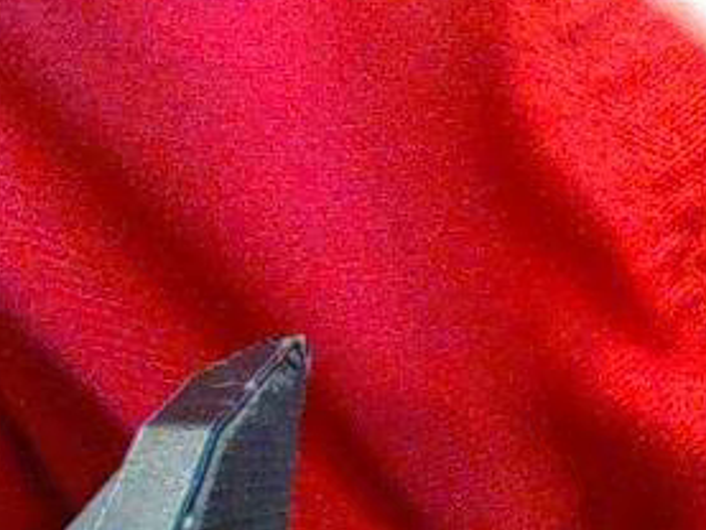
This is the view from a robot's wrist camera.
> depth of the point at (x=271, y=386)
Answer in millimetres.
100
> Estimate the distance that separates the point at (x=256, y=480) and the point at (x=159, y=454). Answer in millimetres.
10
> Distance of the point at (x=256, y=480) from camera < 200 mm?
Yes
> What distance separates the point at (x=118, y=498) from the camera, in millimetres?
84
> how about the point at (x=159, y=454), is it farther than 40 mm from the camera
Yes
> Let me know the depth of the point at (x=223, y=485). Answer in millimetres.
86
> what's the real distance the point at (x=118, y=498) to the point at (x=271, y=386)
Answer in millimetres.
20
